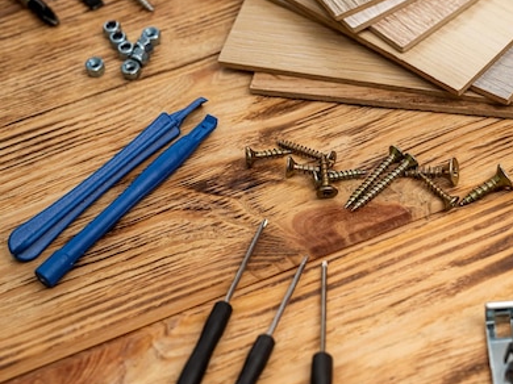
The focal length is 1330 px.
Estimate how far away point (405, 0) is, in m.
0.43
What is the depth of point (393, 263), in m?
0.40
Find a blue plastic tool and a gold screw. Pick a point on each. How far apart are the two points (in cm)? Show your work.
Blue plastic tool: at (95, 187), depth ≈ 41.1 cm
Gold screw: at (384, 182), depth ≈ 41.0 cm
Offset in the image plane ≈ 9.0 cm
Depth offset = 41.1 - 41.0 = 0.1 cm
Distance = √(offset in the image plane² + depth offset²) = √(9.0² + 0.1²) = 9.0 cm
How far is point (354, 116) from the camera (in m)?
0.43
